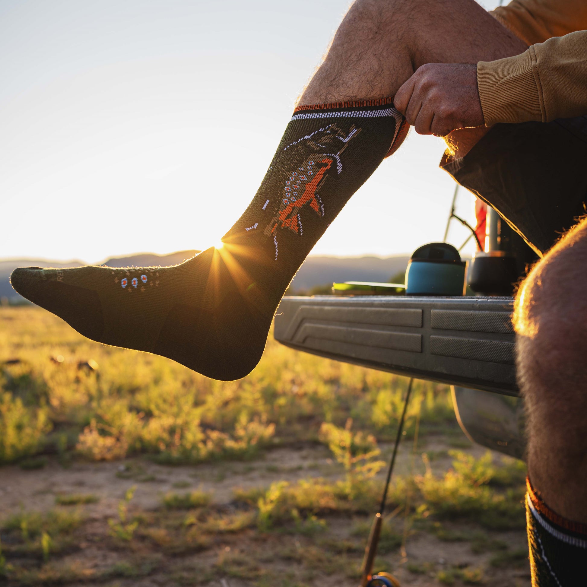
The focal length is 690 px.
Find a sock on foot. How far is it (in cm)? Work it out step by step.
Pixel: (249, 259)
Edge pixels: (99, 341), (404, 124)
Size in the image = sqrt((404 - 99)**2 + (341 - 124)**2) = 374 px
Real size ~ 41.3 cm
Depth = focal length * real size / size in the image = 690 * 41.3 / 374 = 76.2 cm
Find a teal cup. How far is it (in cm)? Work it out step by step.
Pixel: (435, 271)
Edge pixels: (405, 276), (466, 266)
Size in the image = sqrt((466 - 405)**2 + (276 - 266)**2) = 62 px
Real size ~ 8.5 cm
Depth = focal length * real size / size in the image = 690 * 8.5 / 62 = 94.6 cm
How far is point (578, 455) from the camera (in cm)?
46.1
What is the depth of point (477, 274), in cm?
97.5
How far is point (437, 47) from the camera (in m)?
0.763
